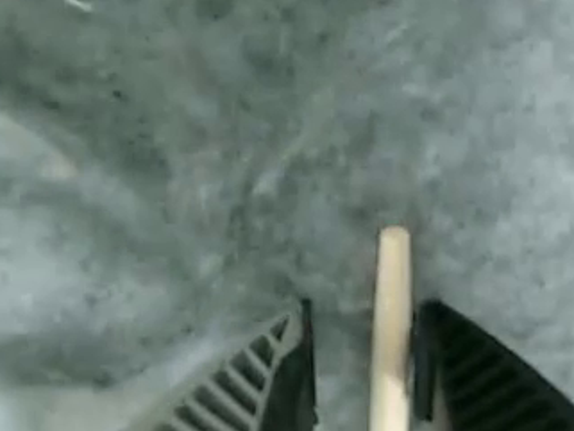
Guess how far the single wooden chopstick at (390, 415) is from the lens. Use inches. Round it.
It's roughly 5 in from the lens.
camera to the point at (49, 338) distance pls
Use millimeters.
About 120 mm from the camera.
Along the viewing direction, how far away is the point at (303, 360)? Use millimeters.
112 mm, roughly.
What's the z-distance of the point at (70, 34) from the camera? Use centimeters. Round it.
Maybe 10 cm.
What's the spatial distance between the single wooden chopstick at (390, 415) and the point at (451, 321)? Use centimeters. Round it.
I'd say 2 cm.
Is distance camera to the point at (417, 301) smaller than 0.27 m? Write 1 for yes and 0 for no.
1
